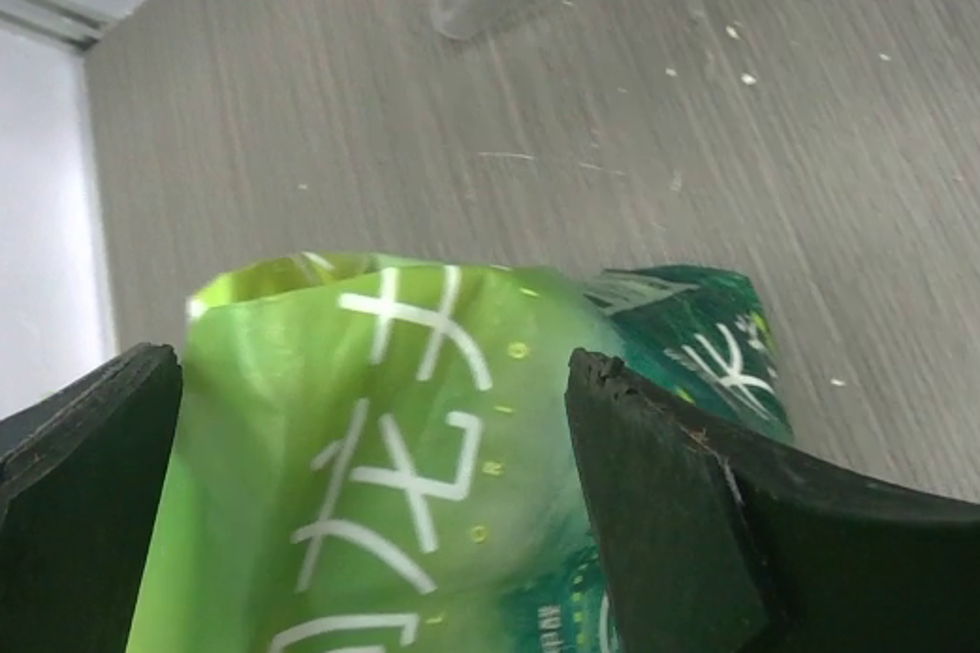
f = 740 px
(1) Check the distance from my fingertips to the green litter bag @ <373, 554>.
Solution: 1.6 inches
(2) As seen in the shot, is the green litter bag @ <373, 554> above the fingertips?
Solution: no
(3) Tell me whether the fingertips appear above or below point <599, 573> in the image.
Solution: above
